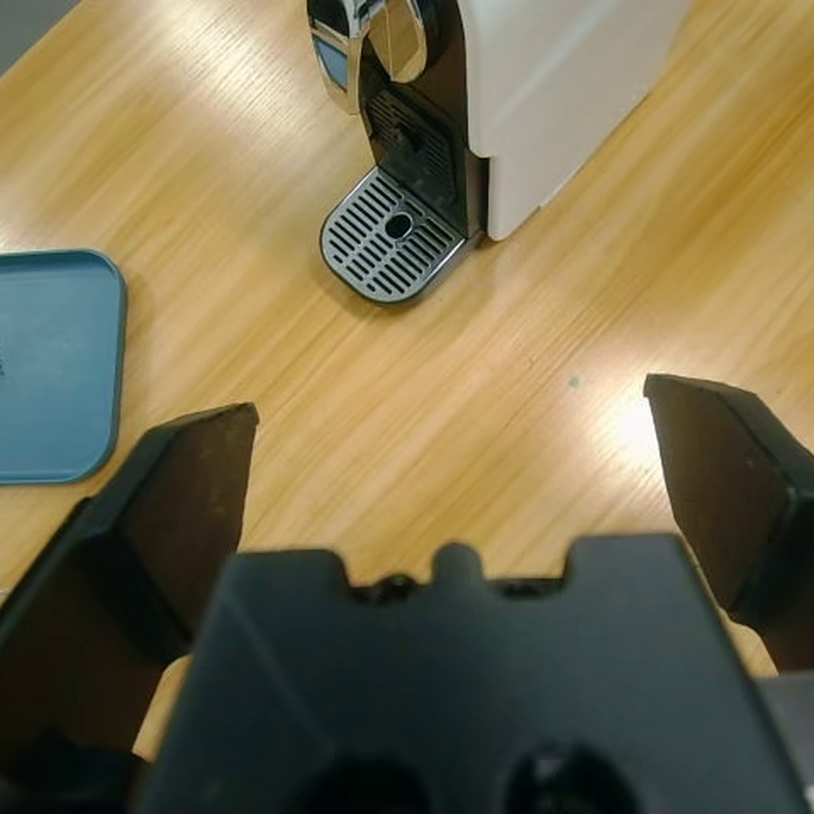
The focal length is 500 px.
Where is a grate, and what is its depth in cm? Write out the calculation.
Pixel: (387, 245)
Edges: (339, 204), (429, 280)
Size in the image = √((429 - 339)² + (280 - 204)²) = 118 px
Actual size ≈ 8.4 cm
Depth = focal length · actual size / size in the image = 500 · 8.4 / 118 = 35.6 cm
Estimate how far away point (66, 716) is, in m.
0.067
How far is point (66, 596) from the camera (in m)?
0.069
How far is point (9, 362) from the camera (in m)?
0.364
